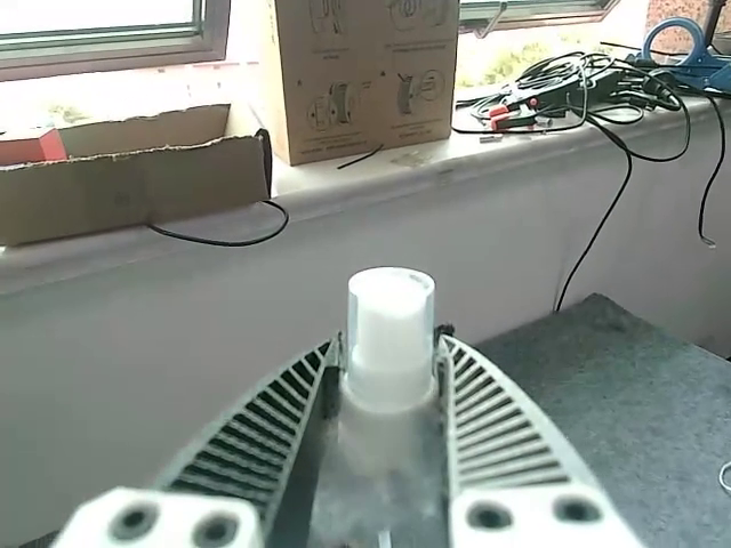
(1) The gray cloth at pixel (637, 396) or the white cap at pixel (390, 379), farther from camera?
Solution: gray cloth
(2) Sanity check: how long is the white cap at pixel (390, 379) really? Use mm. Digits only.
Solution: 35
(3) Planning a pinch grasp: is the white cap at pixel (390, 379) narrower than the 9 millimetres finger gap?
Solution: No.
